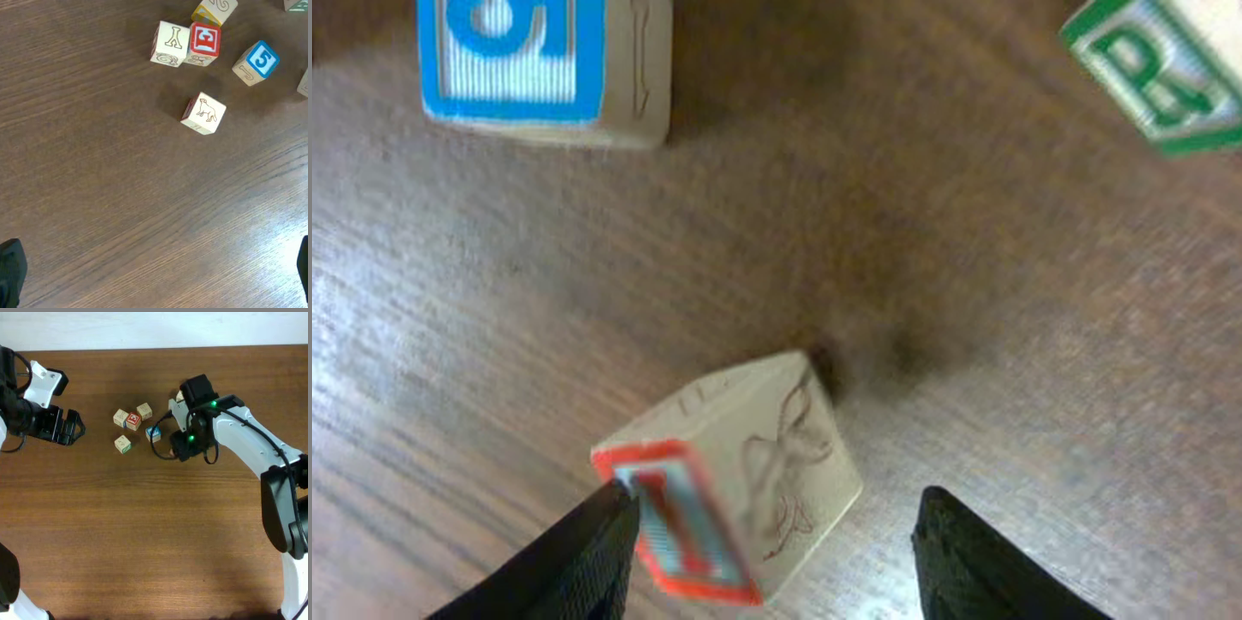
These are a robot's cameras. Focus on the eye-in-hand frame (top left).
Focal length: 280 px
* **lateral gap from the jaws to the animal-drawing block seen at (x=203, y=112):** Right by 4 cm
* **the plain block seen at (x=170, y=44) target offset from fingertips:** Right by 1 cm; up by 5 cm; forward by 21 cm
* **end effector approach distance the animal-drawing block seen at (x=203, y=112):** 19 cm
